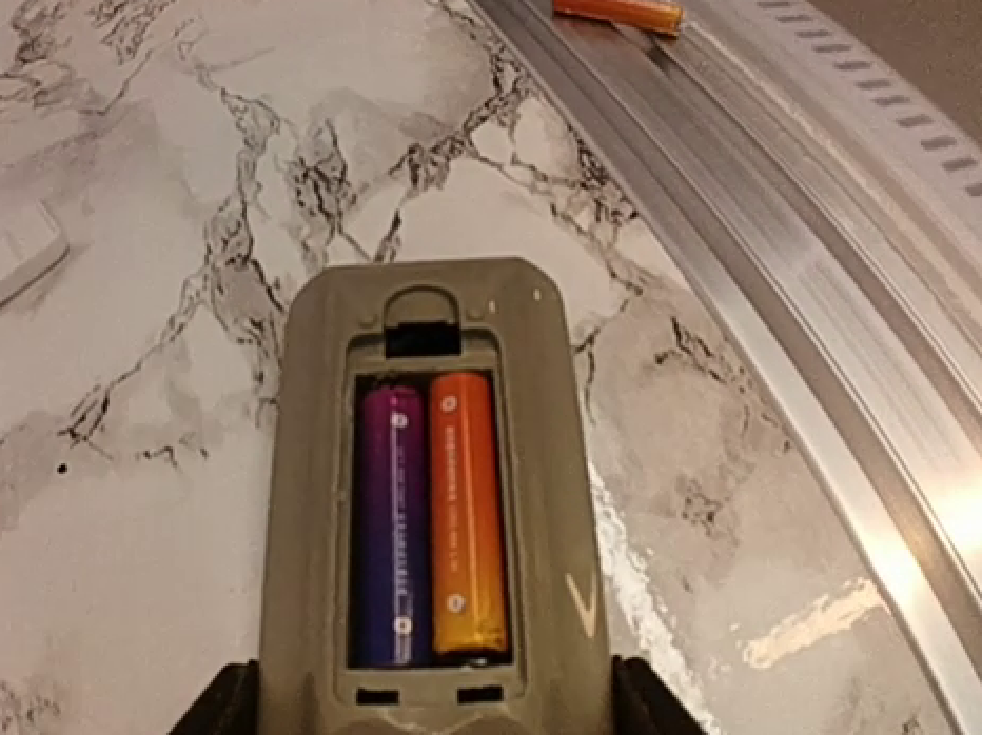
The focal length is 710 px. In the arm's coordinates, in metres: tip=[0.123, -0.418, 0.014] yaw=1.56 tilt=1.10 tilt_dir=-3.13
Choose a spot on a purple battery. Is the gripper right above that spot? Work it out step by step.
Purple battery: at (395, 624)
Where the gripper would land: (435, 699)
Offset right in the image ≈ -0.005 m
Offset up in the image ≈ 0.008 m
Image right, in the arm's axes = (cos(yaw), sin(yaw)) = (cos(1.56), sin(1.56)) = (0.011, 1.000)
Image up, in the arm's axes = (-sin(yaw), cos(yaw)) = (-1.000, 0.011)
Move = offset right * image right + offset up * image up = -0.005 * (0.011, 1.000) + 0.008 * (-1.000, 0.011) = (-0.008, -0.005) m
Goal = tip + move = (0.123, -0.418) + (-0.008, -0.005) = (0.115, -0.423) m
Length of the move = sqrt((-0.008)^2 + (-0.005)^2) = 0.009 m
Lined up (within 0.02 m)? 0.009 < 0.02, so yes
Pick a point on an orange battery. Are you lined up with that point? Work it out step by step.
Orange battery: at (468, 540)
Where the gripper would land: (435, 699)
Offset right in the image ≈ 0.005 m
Offset up in the image ≈ 0.019 m
Image right, in the arm's axes = (cos(yaw), sin(yaw)) = (cos(1.56), sin(1.56)) = (0.011, 1.000)
Image up, in the arm's axes = (-sin(yaw), cos(yaw)) = (-1.000, 0.011)
Move = offset right * image right + offset up * image up = 0.005 * (0.011, 1.000) + 0.019 * (-1.000, 0.011) = (-0.019, 0.005) m
Goal = tip + move = (0.123, -0.418) + (-0.019, 0.005) = (0.104, -0.413) m
Length of the move = sqrt((-0.019)^2 + 0.005^2) = 0.01965 m
Lined up (within 0.02 m)? 0.01965 < 0.02, so yes
